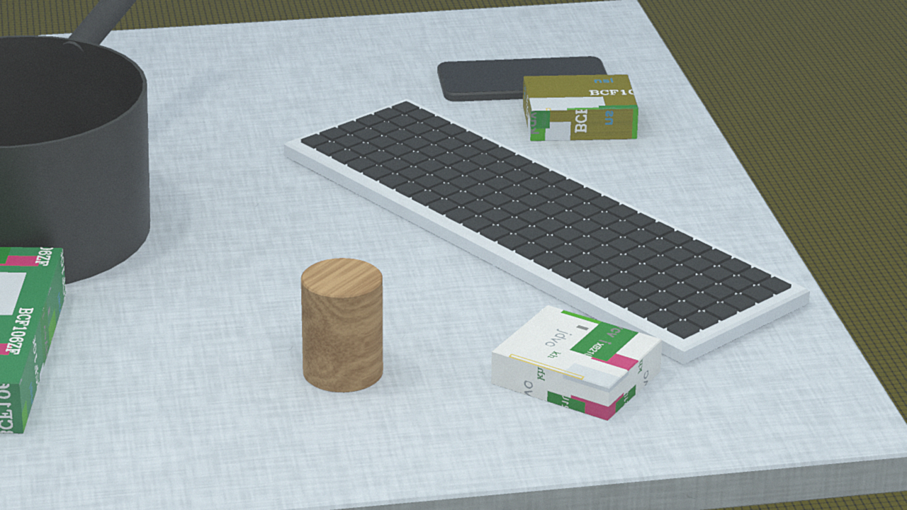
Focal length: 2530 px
* **range the keyboard at <550, 229> to the phone at <506, 76>:** 30 centimetres
* **camera-to-cylinder at <342, 324> distance:** 166 centimetres
* **estimated depth of the box at <576, 362>:** 168 centimetres
* **the keyboard at <550, 229> depth (from camera):** 186 centimetres
